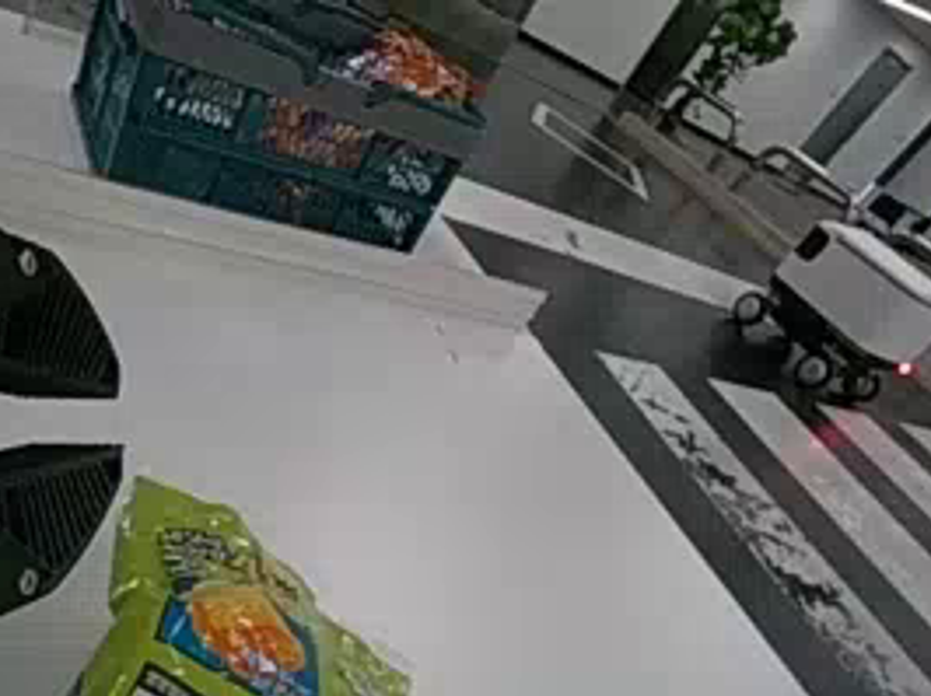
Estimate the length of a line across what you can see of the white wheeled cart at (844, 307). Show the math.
Actual size ~ 79.3 cm
Edge pixels: (793, 255), (904, 367)
Size in pixels = sqrt((904 - 793)**2 + (367 - 255)**2) = 158 px
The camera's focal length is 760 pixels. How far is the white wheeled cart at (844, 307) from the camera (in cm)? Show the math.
Depth = focal length * actual size / size in pixels = 760 * 79.3 / 158 = 381.4 cm
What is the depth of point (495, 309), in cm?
75.7
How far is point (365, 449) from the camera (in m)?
0.510
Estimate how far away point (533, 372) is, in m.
0.723
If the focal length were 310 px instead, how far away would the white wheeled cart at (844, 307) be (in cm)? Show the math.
Depth = focal length * actual size / size in pixels = 310 * 79.3 / 158 = 155.6 cm
